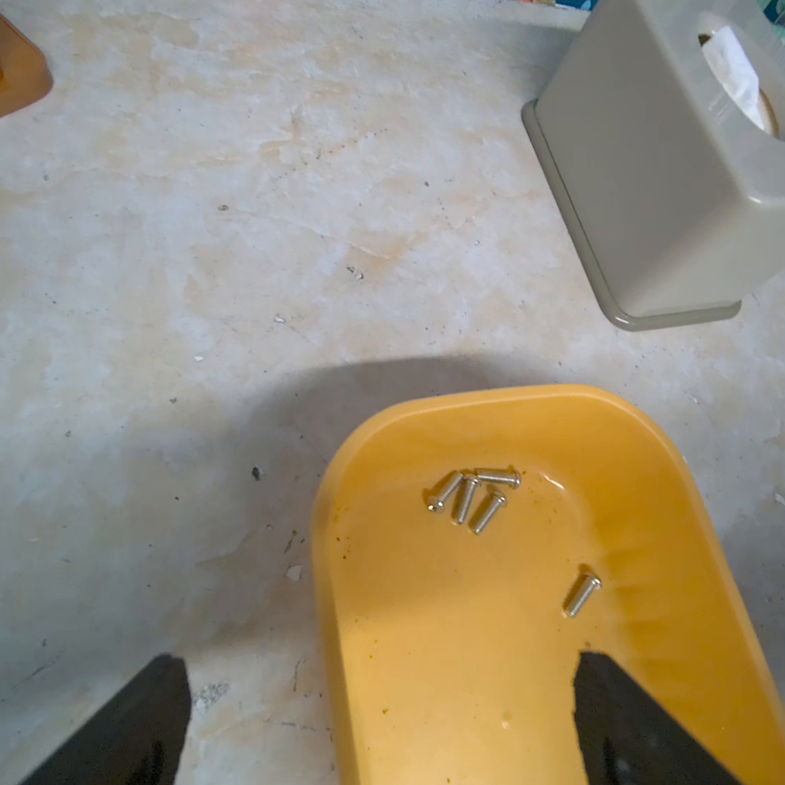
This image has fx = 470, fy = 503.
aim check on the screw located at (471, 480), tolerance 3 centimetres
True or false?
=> false
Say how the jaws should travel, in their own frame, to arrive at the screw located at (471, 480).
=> right: 3.5 centimetres, down: 5.0 centimetres, forward: 13.4 centimetres
